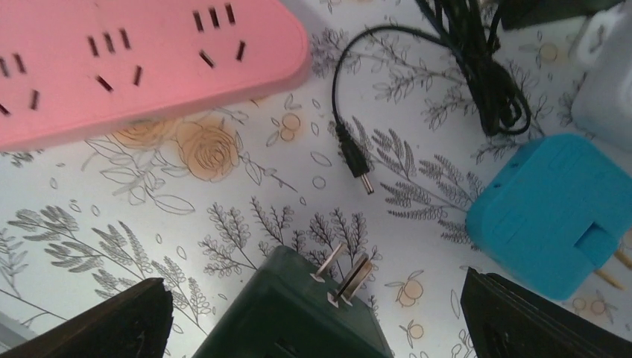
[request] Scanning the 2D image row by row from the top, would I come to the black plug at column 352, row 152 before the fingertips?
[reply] Yes.
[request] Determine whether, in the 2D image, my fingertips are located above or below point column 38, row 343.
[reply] In the 2D image, the fingertips are above point column 38, row 343.
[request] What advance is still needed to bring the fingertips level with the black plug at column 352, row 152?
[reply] The forward distance from the fingertips along the gripper's axis to the black plug at column 352, row 152 is 7.2 centimetres.
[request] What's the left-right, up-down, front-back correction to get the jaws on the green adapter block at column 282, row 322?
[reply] In the end effector's own frame, reaching the green adapter block at column 282, row 322 takes a move of 1.2 centimetres left, 0.8 centimetres down and 0.3 centimetres back.
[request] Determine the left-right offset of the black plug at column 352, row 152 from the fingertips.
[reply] Laterally, the black plug at column 352, row 152 lies away from the gripper tips by 1.3 centimetres right.
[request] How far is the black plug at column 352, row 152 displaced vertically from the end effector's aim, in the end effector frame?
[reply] In the end effector frame, the vertical misalignment between the approach axis and the black plug at column 352, row 152 is 1.9 centimetres up.
